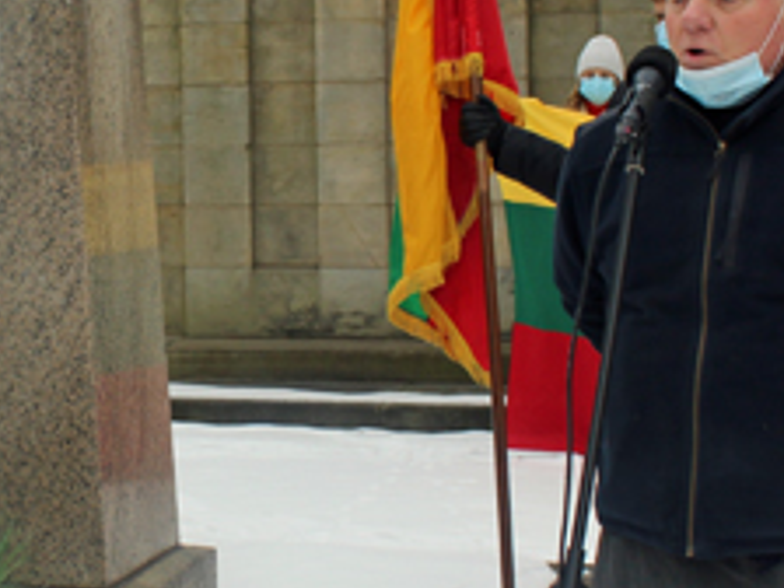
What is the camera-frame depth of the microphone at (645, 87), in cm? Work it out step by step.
Opposite edges: (673, 52), (616, 136)
True size parallel to the image plane ~ 15.1 cm
Size in the image = sqrt((673 - 616)**2 + (136 - 52)**2) = 102 px
Focal length ~ 1780 px
Depth = focal length * true size / size in the image = 1780 * 15.1 / 102 = 263.5 cm
